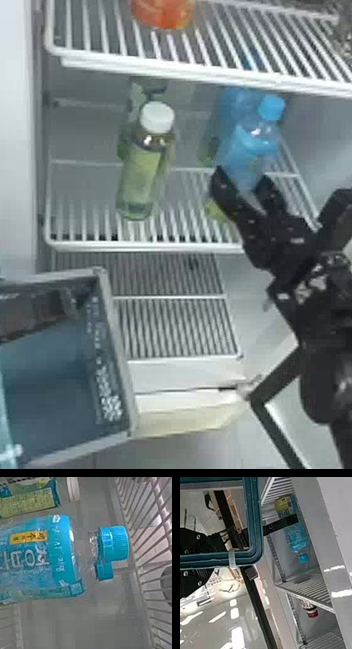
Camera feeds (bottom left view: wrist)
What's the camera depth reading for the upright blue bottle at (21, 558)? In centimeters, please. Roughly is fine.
I'd say 13 cm.
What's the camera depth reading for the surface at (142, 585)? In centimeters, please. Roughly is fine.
I'd say 40 cm.
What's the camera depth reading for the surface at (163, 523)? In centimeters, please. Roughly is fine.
I'd say 25 cm.
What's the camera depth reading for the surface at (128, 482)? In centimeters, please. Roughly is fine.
I'd say 37 cm.
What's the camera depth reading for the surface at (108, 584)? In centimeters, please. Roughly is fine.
I'd say 44 cm.
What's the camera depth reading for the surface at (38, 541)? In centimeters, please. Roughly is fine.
I'd say 13 cm.
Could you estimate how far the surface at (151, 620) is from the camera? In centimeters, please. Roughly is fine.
It's 40 cm away.
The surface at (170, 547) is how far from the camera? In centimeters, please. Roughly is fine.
25 cm from the camera.
